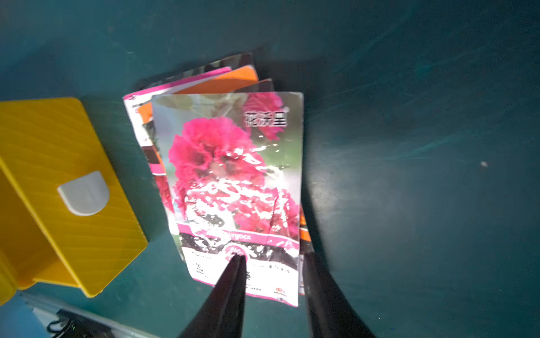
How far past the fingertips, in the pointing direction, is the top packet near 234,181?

5.8 cm

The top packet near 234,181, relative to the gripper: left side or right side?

left

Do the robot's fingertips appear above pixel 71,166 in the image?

no

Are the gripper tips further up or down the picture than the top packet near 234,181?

down

